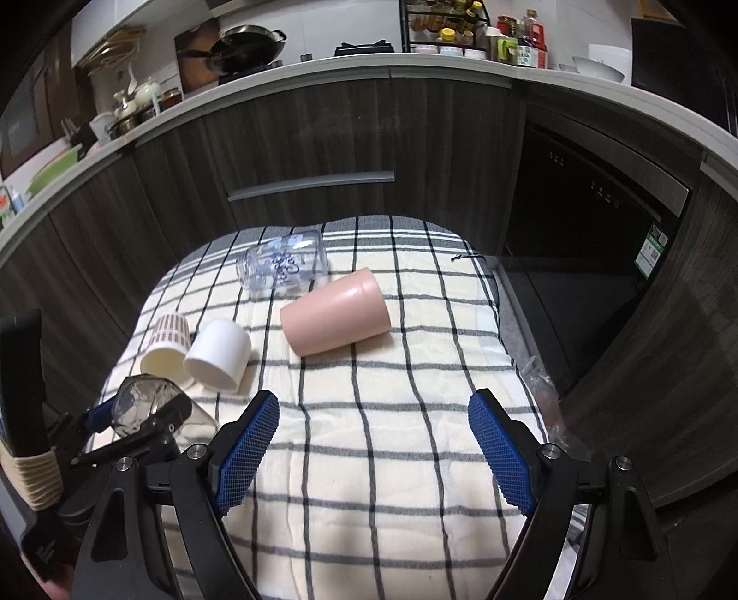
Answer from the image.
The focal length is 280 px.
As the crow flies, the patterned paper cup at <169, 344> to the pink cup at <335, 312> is 193 mm.
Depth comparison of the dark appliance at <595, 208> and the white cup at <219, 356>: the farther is the dark appliance.
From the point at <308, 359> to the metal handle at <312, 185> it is 717 mm.
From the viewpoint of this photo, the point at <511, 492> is 71 mm away.
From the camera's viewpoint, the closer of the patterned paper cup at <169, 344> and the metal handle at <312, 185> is the patterned paper cup.
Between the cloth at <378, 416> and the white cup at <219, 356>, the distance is 167 mm.
